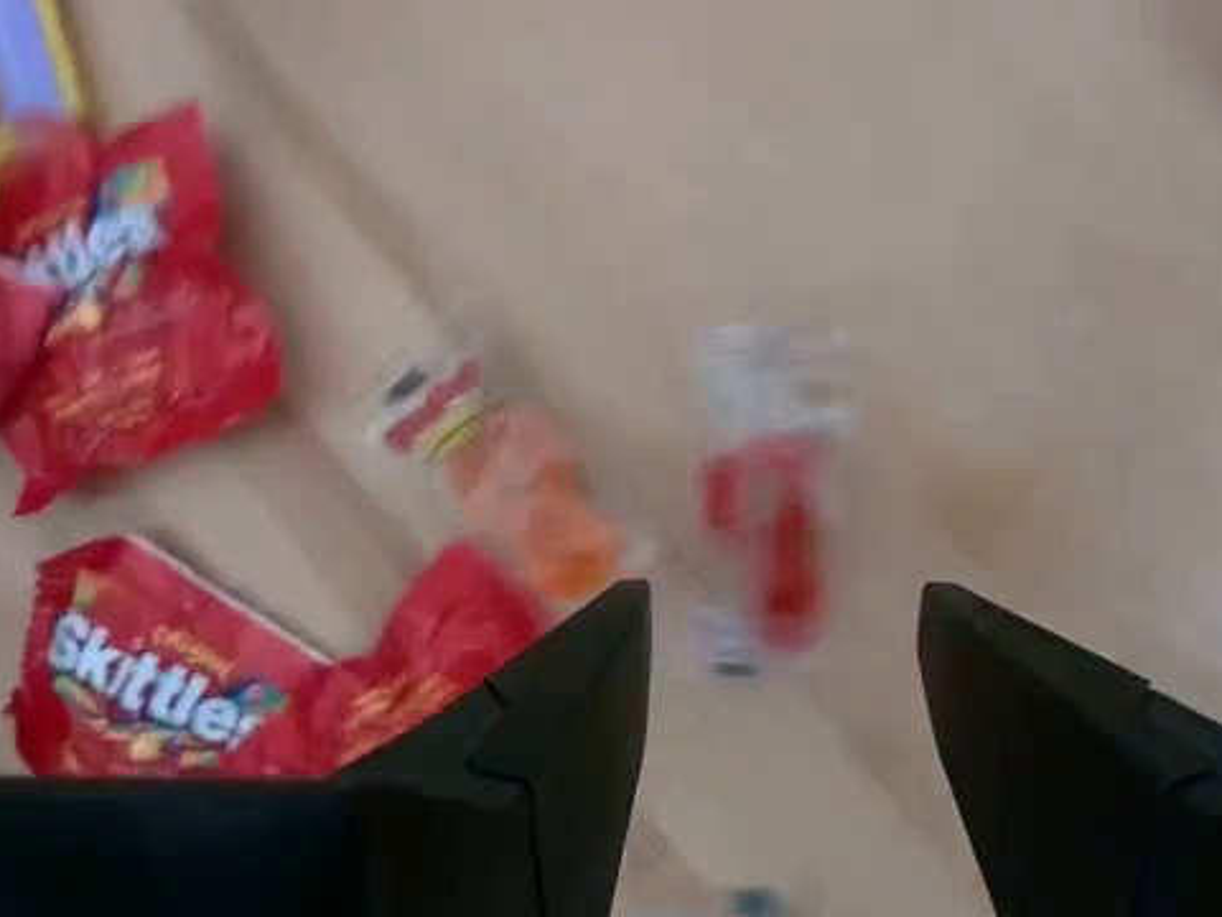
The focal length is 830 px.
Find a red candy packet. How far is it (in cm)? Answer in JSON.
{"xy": [156, 373], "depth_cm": 17.9}
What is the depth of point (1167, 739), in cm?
6.4
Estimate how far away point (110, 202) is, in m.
0.177
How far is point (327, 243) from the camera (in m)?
0.185
